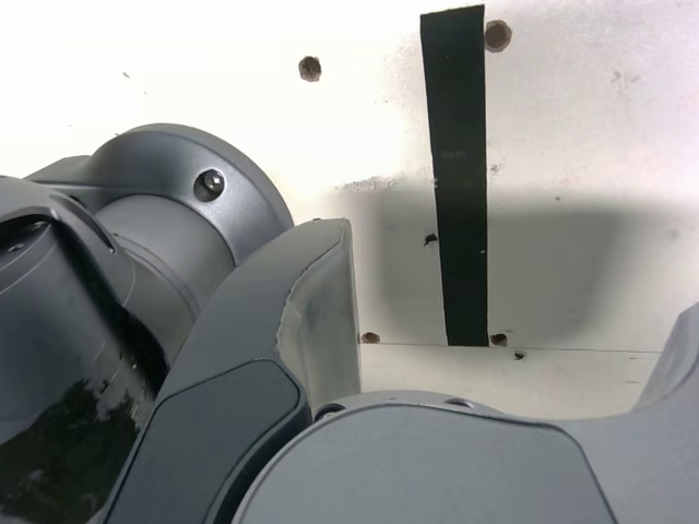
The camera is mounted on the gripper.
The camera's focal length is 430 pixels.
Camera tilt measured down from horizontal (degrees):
53
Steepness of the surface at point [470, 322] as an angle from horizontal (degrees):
0
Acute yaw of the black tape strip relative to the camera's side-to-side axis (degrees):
79
